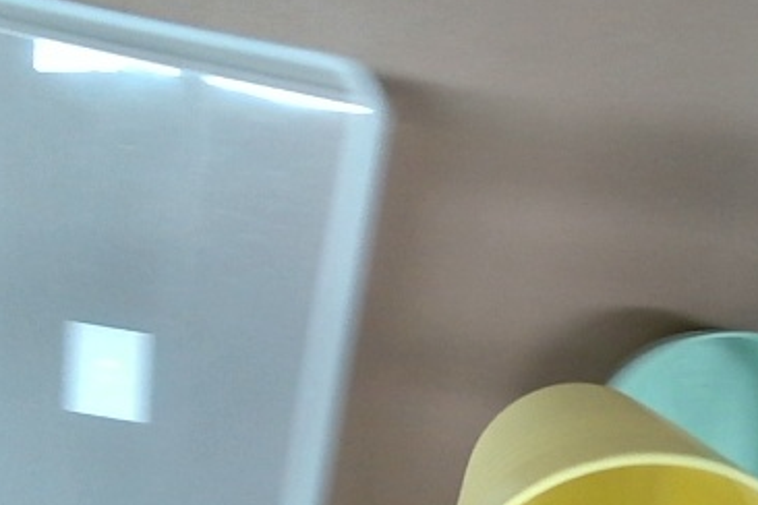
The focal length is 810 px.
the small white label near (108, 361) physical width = 0.04 metres
